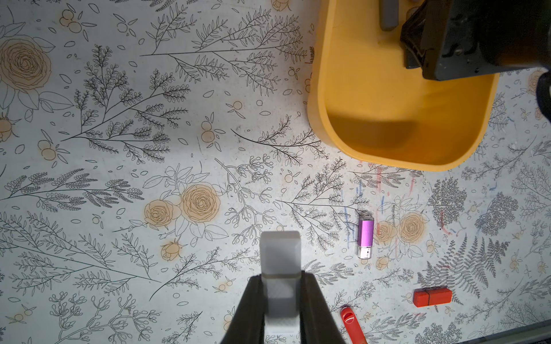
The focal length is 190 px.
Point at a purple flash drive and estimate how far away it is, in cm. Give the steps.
Pixel: (366, 221)
Edge pixels: (363, 259), (367, 216)
Span in the image = √((367 - 363)² + (259 - 216)²) = 43 px
Physical span ≈ 5.1 cm
Distance = focal length × physical span / span in the image = 190 × 5.1 / 43 = 22.5 cm
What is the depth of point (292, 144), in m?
0.21
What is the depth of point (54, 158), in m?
0.17
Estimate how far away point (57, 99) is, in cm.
16.8
